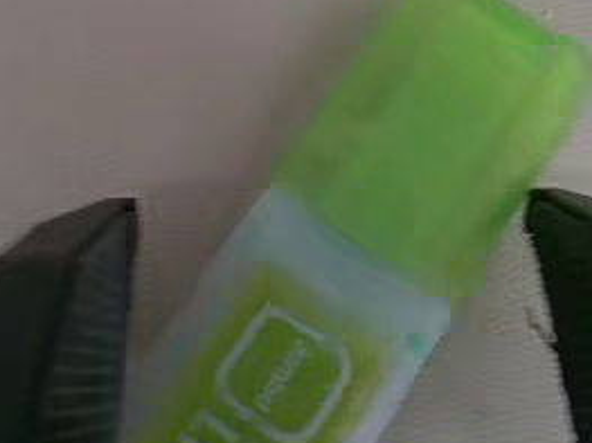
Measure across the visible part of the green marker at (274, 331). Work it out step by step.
True size: about 2.4 cm
Endpoints: (199, 284), (395, 408)
Apparent size = sqrt((395 - 199)^2 + (408 - 284)^2) = 232 px
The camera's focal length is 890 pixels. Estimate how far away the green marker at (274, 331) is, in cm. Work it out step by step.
Distance from the camera = focal length * true size / apparent size = 890 * 2.4 / 232 = 9.2 cm
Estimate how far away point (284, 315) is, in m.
0.09
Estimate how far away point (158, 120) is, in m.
0.11
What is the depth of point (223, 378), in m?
0.09
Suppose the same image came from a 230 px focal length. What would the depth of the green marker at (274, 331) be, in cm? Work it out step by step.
Distance from the camera = focal length * true size / apparent size = 230 * 2.4 / 232 = 2.4 cm
